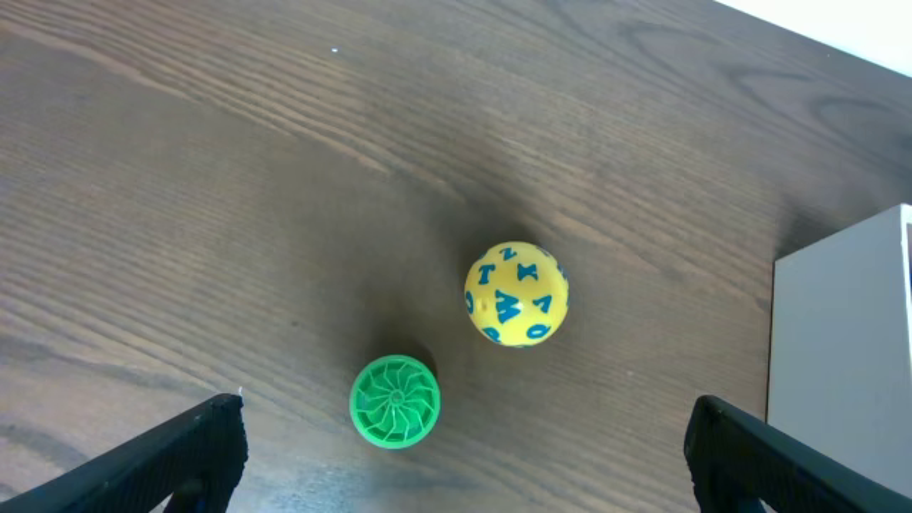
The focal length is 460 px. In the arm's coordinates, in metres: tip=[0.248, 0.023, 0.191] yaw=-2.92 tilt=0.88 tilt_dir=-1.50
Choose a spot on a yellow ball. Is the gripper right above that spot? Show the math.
Yellow ball: at (517, 287)
Spot straight below the gripper: (397, 444)
Gap right in the image ≈ 0.058 m
Gap up in the image ≈ 0.082 m
Image right, in the arm's axes = (cos(yaw), sin(yaw)) = (cos(-2.92), sin(-2.92)) = (-0.976, -0.220)
Image up, in the arm's axes = (-sin(yaw), cos(yaw)) = (0.220, -0.976)
Move = gap right × image right + gap up × image up = 0.058 × (-0.976, -0.220) + 0.082 × (0.220, -0.976) = (-0.039, -0.093) m
New position = tip + move = (0.248, 0.023) + (-0.039, -0.093) = (0.209, -0.070) m
Length of the move = √((-0.039)² + (-0.093)²) = 0.101 m
Lined up (within 0.02 m)? 0.101 ≥ 0.02, so no
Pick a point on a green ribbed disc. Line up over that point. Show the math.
Green ribbed disc: at (394, 405)
Spot straight below the gripper: (397, 444)
Gap right in the image ≈ -0.004 m
Gap up in the image ≈ 0.020 m
Image right, in the arm's axes = (cos(yaw), sin(yaw)) = (cos(-2.92), sin(-2.92)) = (-0.976, -0.220)
Image up, in the arm's axes = (-sin(yaw), cos(yaw)) = (0.220, -0.976)
Move = gap right × image right + gap up × image up = -0.004 × (-0.976, -0.220) + 0.020 × (0.220, -0.976) = (0.008, -0.019) m
New position = tip + move = (0.248, 0.023) + (0.008, -0.019) = (0.256, 0.004) m
Length of the move = √(0.008² + (-0.019)²) = 0.021 m
Lined up before moving (within 0.02 m)? 0.021 ≥ 0.02, so no
